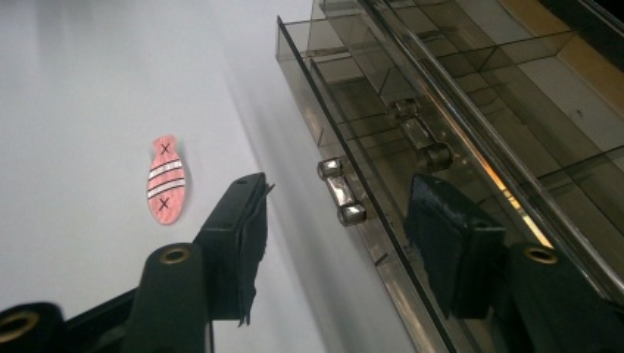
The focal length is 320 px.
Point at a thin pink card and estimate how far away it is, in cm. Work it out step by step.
Pixel: (165, 184)
Opposite edges: (166, 136), (166, 224)
Apparent size = 224 - 136 = 88 px
Real size ≈ 5.7 cm
Depth = focal length × real size / apparent size = 320 × 5.7 / 88 = 20.7 cm
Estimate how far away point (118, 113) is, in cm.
22.4
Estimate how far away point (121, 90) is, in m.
0.235
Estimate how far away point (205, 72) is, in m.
0.254
